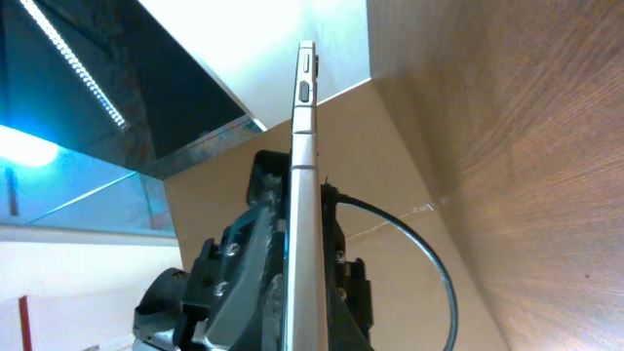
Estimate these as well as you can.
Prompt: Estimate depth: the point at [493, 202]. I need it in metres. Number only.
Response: 0.466

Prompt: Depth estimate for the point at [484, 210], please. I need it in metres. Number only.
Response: 0.516

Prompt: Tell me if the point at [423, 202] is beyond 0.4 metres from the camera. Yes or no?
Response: Yes.

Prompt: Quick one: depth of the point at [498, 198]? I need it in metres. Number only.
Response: 0.447

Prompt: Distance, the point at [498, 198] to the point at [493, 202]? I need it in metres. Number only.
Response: 0.021

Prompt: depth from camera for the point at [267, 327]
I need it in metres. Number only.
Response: 0.063

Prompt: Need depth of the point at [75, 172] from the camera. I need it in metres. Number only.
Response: 2.132

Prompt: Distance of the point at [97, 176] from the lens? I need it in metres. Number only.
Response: 2.263

